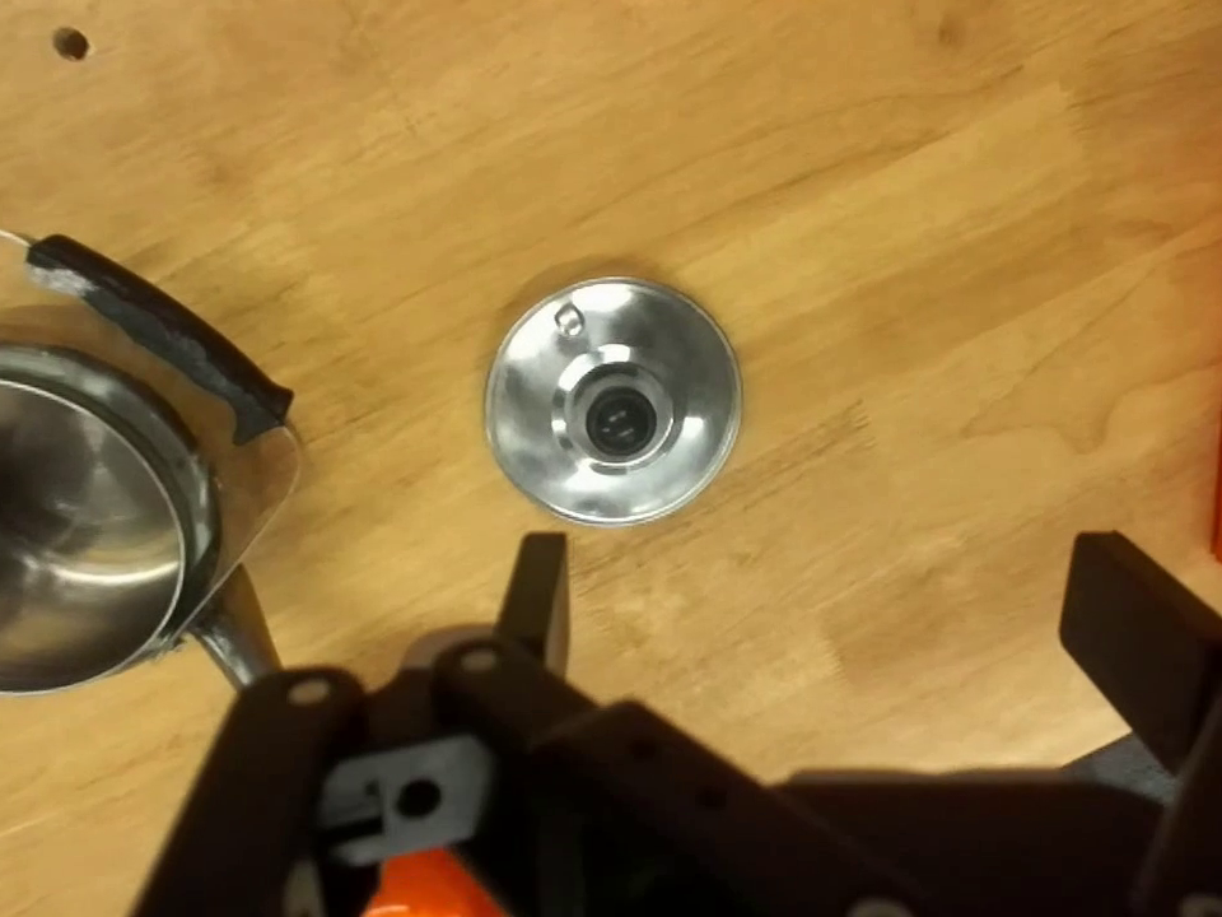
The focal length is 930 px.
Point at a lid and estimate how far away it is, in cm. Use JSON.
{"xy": [612, 405], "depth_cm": 35.1}
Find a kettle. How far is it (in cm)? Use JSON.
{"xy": [18, 548], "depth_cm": 32.5}
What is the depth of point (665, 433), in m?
0.359
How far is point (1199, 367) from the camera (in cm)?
38.8
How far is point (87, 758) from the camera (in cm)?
37.1
